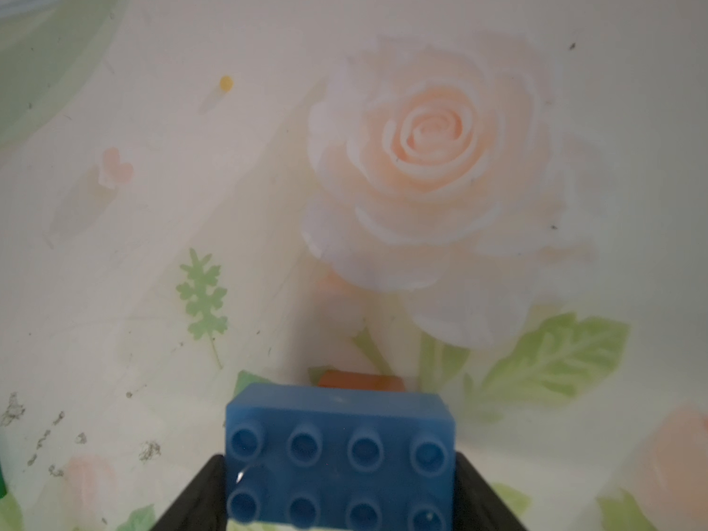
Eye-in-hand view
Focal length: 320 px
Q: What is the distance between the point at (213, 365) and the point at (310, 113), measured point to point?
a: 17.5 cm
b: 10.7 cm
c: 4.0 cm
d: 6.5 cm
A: b
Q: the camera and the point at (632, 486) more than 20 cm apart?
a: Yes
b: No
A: b
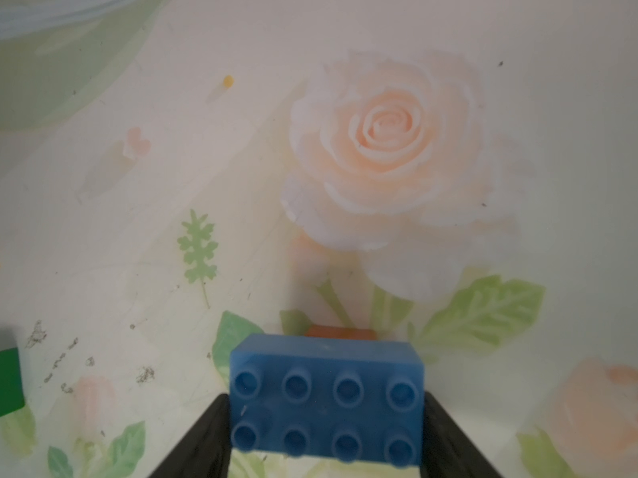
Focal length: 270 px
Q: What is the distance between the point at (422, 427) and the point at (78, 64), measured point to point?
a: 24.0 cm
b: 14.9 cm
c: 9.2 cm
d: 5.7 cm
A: a
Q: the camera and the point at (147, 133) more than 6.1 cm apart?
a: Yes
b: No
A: a
